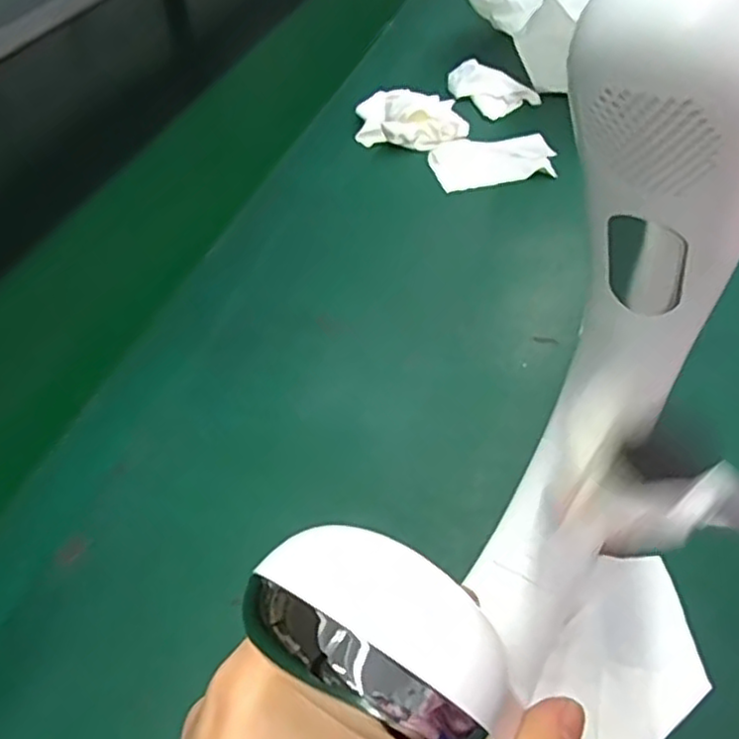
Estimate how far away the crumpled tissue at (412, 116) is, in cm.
57.9
